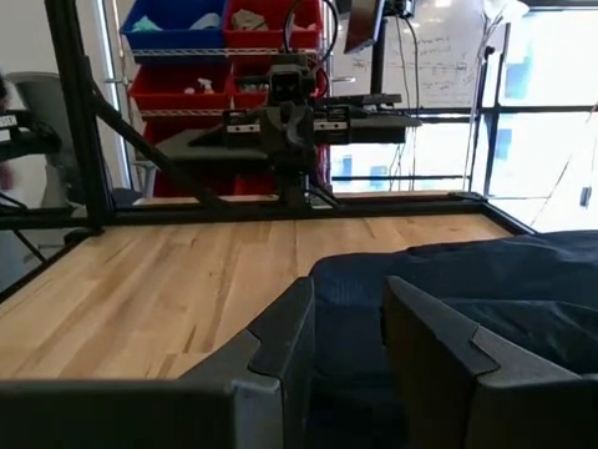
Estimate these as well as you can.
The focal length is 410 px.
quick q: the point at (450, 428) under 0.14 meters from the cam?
yes
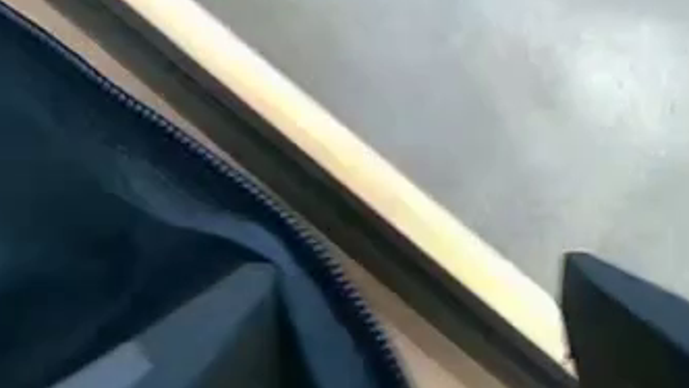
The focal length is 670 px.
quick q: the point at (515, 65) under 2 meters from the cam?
yes
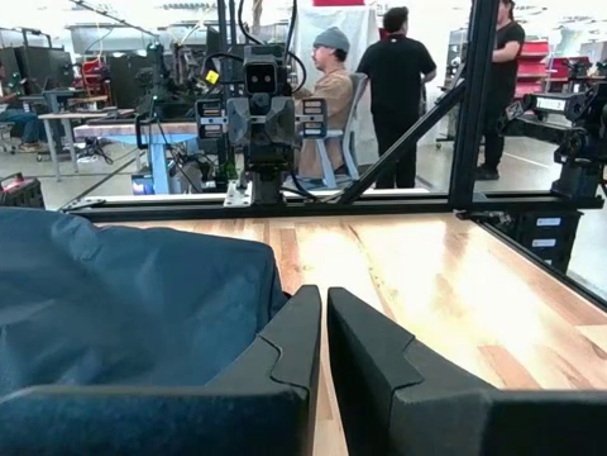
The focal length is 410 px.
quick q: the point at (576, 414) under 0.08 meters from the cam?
yes
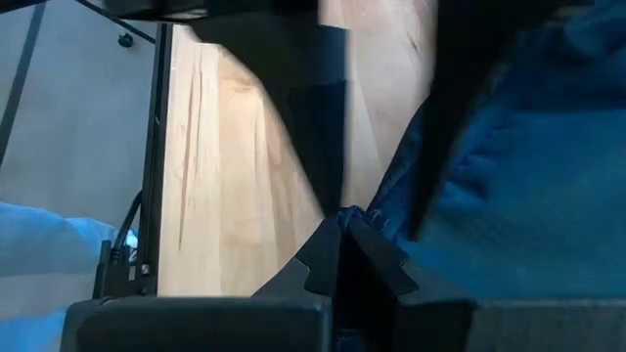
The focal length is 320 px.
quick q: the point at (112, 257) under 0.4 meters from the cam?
yes
